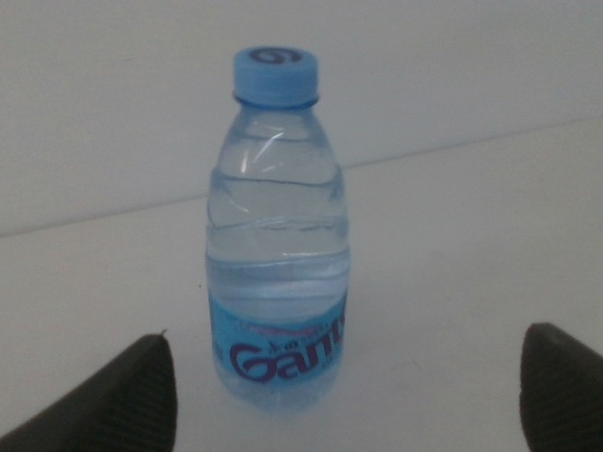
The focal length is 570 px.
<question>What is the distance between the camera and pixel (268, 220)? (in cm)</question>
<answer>22 cm, roughly.</answer>
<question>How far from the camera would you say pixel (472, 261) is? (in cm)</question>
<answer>I'd estimate 41 cm.</answer>
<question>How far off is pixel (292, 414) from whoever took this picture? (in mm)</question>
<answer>Maybe 298 mm.</answer>
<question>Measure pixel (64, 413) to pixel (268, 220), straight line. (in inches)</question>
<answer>About 5 in.</answer>
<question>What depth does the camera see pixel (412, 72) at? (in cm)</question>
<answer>It's about 49 cm away.</answer>
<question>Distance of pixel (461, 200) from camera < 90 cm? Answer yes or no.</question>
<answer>Yes.</answer>
